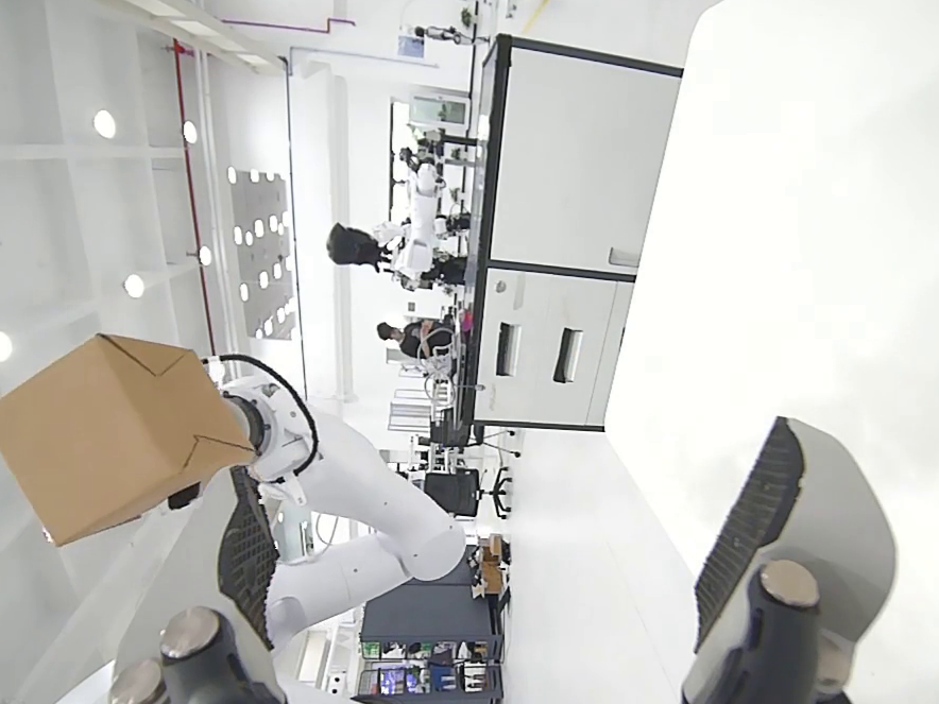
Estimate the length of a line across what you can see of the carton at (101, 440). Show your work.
Actual span ≈ 11.0 cm
Edges: (22, 489), (208, 377)
Apparent span = √((208 - 22)² + (489 - 377)²) = 217 px
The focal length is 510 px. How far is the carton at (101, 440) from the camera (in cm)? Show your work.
Depth = focal length · actual span / apparent span = 510 · 11.0 / 217 = 25.9 cm
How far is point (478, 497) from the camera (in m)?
5.43
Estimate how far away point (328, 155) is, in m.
6.47
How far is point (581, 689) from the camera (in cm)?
274.1
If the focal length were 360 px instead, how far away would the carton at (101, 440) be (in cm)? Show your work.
Depth = focal length · actual span / apparent span = 360 · 11.0 / 217 = 18.2 cm
